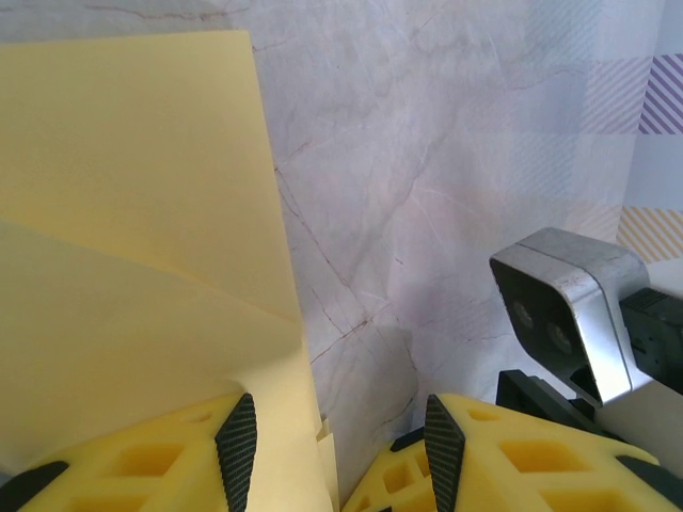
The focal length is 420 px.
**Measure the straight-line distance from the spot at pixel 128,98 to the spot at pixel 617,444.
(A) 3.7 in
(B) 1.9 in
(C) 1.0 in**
A

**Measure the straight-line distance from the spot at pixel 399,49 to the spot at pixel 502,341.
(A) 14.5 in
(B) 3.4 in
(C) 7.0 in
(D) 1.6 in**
C

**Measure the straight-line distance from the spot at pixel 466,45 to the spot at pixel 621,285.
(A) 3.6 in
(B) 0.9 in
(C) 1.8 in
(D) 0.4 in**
A

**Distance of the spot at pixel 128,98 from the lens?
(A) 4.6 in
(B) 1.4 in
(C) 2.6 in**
C

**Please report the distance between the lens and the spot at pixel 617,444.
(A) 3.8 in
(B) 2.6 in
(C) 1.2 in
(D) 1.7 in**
B

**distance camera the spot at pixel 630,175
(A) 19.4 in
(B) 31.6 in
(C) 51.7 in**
A

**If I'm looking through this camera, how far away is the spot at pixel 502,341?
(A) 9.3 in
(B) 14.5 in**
A

